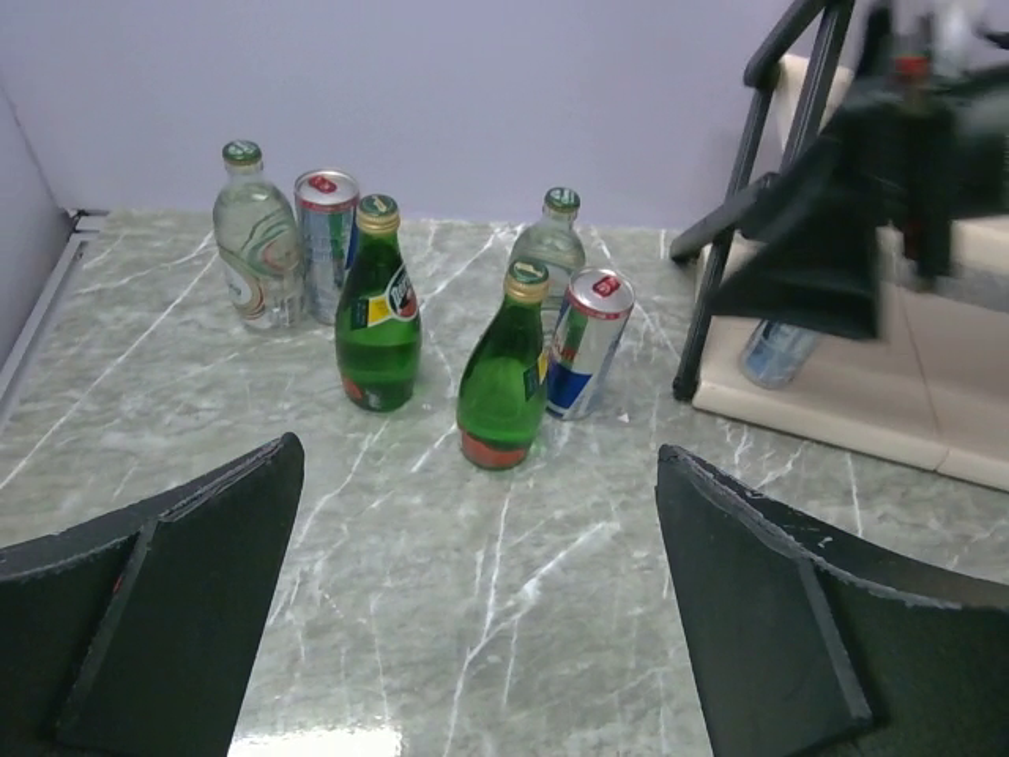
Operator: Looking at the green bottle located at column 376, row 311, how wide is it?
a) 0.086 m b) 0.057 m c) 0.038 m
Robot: b) 0.057 m
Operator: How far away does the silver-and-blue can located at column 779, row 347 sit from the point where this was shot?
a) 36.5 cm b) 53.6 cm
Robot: b) 53.6 cm
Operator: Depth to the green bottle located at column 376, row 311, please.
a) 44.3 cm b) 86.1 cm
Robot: a) 44.3 cm
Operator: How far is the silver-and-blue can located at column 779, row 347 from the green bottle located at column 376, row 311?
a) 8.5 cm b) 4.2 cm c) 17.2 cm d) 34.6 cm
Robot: d) 34.6 cm
